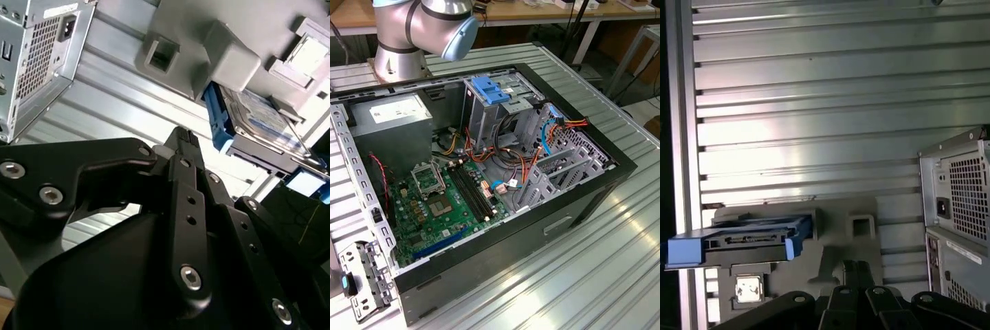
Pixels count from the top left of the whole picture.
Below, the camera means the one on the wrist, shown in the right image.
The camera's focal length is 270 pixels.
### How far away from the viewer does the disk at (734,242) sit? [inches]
8.6 inches

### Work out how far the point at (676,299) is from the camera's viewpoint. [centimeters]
121.3 centimeters

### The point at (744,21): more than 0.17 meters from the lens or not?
yes

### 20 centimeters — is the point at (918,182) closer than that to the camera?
no

